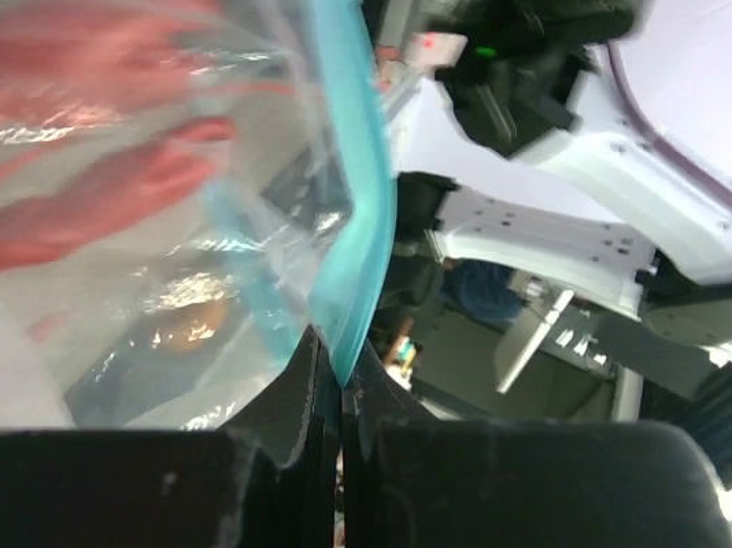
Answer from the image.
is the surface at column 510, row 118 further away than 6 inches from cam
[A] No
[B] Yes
B
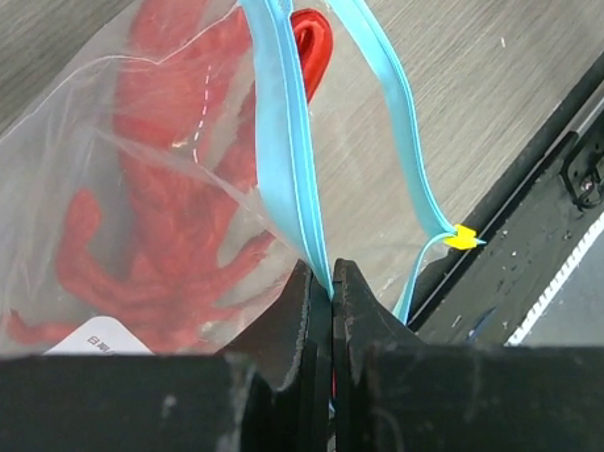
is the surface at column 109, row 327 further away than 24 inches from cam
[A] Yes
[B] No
B
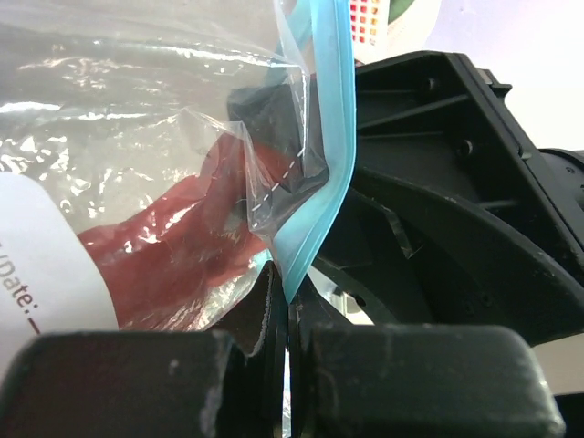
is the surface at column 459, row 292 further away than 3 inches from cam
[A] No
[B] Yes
B
